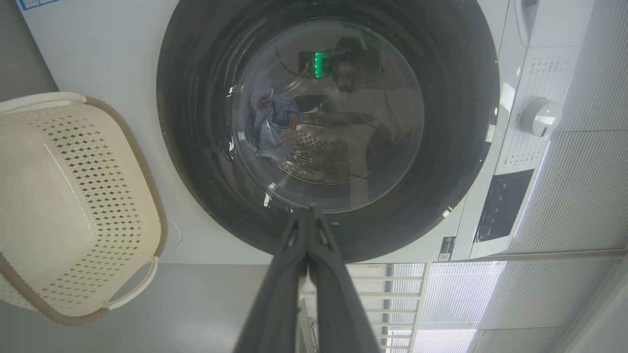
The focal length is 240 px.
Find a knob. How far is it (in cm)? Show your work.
Pixel: (541, 115)
Opposite edges: (534, 135), (547, 99)
Size in pixels = √((547 − 534)² + (135 − 99)²) = 38 px
Physical size ≈ 5.5 cm
Depth = focal length × physical size / size in pixels = 240 × 5.5 / 38 = 34.7 cm
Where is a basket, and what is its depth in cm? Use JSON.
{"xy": [84, 218], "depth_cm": 44.4}
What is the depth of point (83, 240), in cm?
44.0
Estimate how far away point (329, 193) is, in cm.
45.0
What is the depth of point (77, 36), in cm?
33.8
